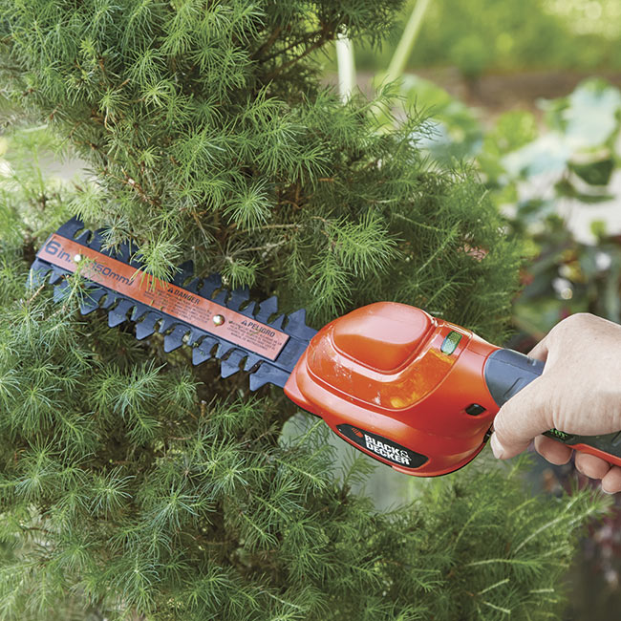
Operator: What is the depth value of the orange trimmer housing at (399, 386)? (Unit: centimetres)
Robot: about 65.9 centimeters
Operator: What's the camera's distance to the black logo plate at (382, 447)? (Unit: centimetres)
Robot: about 67.6 centimeters
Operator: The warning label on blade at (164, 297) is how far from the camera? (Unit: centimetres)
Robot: about 70.8 centimeters
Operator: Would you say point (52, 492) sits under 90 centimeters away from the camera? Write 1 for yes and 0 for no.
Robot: 1
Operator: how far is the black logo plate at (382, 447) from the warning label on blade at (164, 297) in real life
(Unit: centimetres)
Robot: about 16.7 centimeters
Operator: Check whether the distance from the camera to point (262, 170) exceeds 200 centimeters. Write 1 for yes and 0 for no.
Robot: 0
